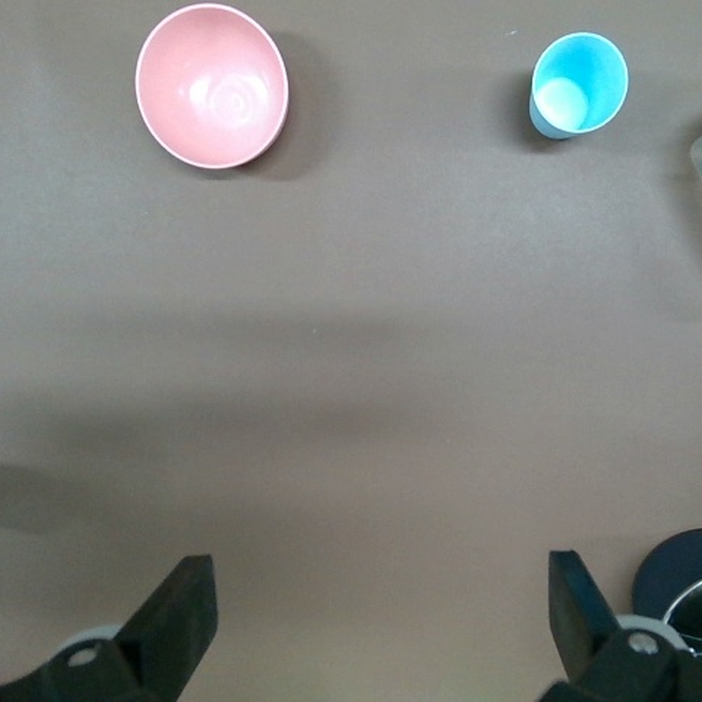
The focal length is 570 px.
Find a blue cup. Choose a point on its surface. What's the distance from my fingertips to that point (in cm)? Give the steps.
Where the fingertips would meet: pixel (384, 559), depth ≈ 16.4 cm
Blue cup: pixel (579, 76), depth ≈ 50.5 cm
Ahead = object depth - fingertip depth = 50.5 - 16.4 = 34.1 cm
Right of the fingertips ≈ 15.3 cm
Down from the fingertips ≈ -30.8 cm
Distance = sqrt(ahead^2 + right^2 + down^2) = sqrt(34.1^2 + 15.3^2 + (-30.8)^2) = 48.4 cm
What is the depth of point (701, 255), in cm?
54.5
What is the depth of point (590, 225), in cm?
54.5
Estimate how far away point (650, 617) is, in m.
0.553
